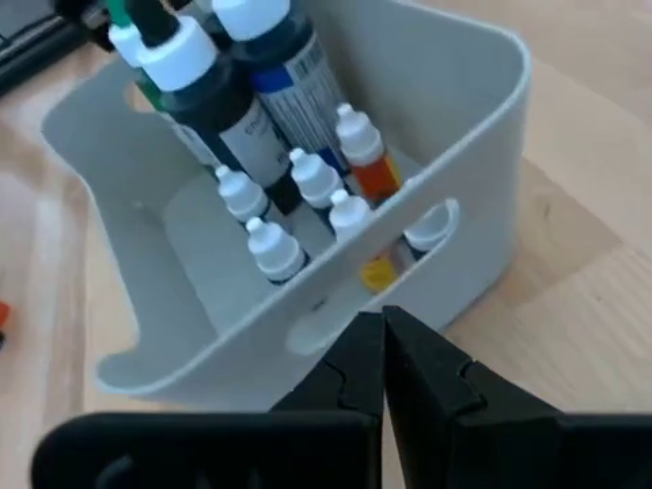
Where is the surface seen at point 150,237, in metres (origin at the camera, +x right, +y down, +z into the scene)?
(-0.090, -0.004, 0.228)

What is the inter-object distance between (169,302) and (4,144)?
390mm

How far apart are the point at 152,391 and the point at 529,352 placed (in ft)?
0.385

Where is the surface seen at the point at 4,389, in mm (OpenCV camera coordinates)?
(-173, 78, 240)

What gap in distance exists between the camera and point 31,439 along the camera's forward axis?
212 millimetres

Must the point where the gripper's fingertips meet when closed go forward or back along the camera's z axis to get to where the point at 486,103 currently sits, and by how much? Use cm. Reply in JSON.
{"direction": "forward", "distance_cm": 2.9}

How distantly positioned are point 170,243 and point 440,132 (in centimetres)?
15.7

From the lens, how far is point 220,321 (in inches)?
8.05

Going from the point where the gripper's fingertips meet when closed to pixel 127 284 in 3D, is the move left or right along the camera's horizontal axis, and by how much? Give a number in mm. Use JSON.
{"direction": "left", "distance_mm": 86}

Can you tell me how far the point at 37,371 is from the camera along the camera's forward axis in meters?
0.238

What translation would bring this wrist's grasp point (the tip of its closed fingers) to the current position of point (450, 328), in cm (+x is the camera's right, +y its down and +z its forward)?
(3.2, 1.2, 5.3)

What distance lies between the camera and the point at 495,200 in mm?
124

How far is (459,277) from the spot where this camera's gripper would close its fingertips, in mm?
46

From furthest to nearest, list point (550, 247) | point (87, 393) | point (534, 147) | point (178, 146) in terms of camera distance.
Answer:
point (178, 146), point (87, 393), point (534, 147), point (550, 247)

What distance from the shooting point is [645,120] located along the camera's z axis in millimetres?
178

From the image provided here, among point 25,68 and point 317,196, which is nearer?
point 317,196

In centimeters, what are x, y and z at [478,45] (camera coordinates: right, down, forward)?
(4.4, -5.7, 12.4)

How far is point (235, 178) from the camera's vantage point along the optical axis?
0.188 metres

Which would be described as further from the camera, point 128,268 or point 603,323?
point 128,268

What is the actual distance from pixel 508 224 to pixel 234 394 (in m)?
0.099

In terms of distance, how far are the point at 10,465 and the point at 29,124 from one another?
36.6 cm

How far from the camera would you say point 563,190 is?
175 millimetres

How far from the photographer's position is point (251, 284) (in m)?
0.209

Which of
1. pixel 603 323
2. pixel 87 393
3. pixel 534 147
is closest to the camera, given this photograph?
pixel 603 323

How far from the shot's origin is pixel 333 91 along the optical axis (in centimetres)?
18.8

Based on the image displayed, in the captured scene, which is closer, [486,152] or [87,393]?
[486,152]

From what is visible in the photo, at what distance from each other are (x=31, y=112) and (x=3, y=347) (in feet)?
1.027
